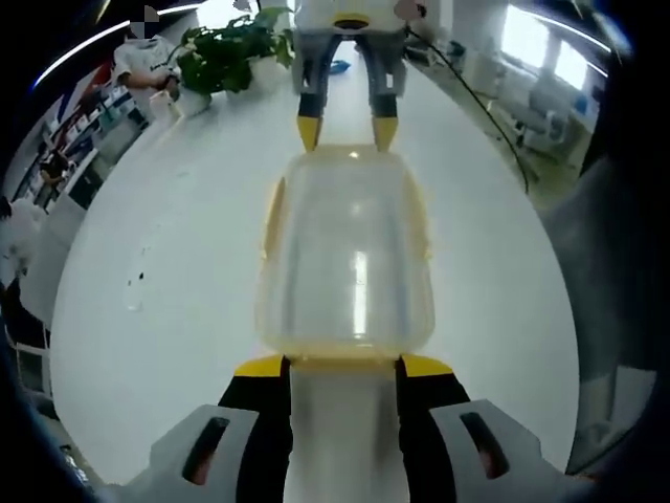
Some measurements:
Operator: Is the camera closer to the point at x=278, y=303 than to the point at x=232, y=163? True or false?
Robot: True
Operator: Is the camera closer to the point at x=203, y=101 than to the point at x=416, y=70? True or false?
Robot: True
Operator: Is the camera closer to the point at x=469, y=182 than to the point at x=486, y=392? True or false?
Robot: False
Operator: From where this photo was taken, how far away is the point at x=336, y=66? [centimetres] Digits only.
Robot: 52.2
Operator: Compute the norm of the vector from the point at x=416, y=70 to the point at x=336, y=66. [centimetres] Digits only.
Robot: 29.3
